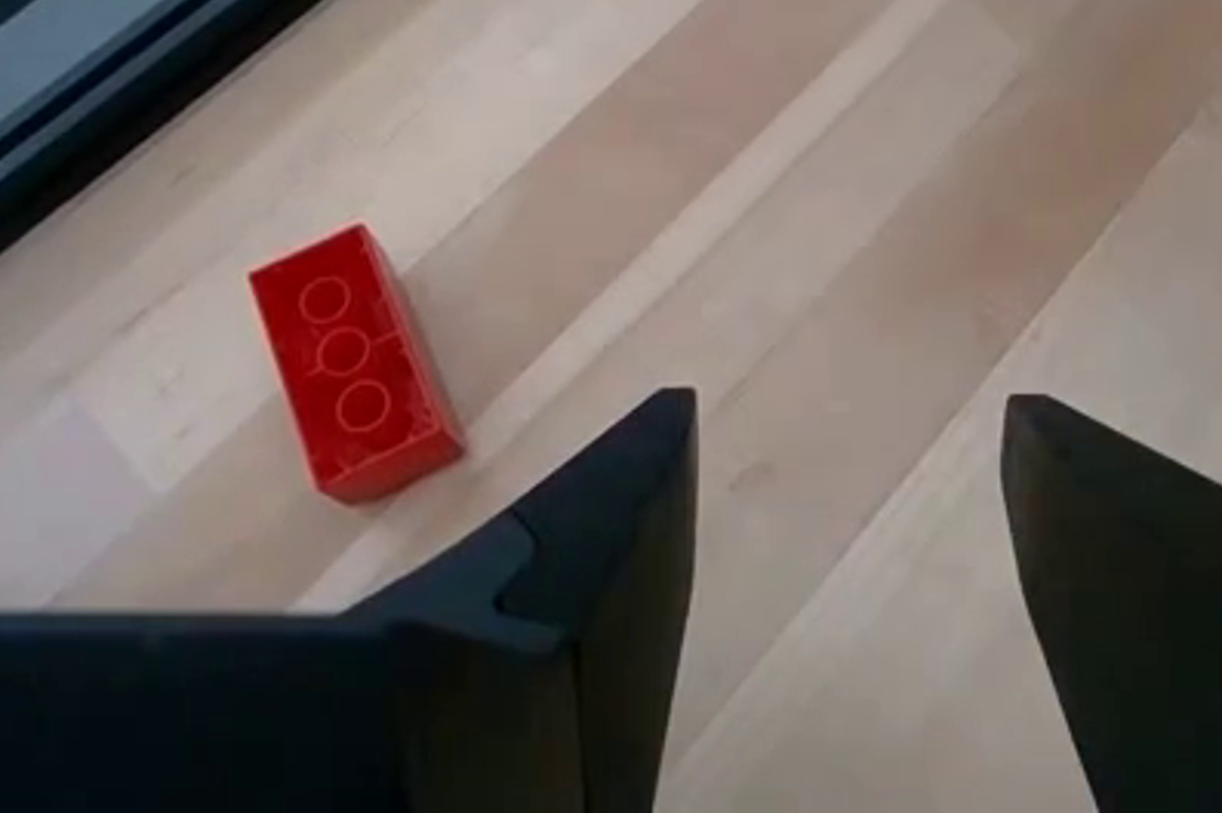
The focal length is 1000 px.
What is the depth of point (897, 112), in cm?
29.6
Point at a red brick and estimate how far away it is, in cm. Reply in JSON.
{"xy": [355, 361], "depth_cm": 24.7}
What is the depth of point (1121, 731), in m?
0.078
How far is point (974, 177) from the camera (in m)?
0.285
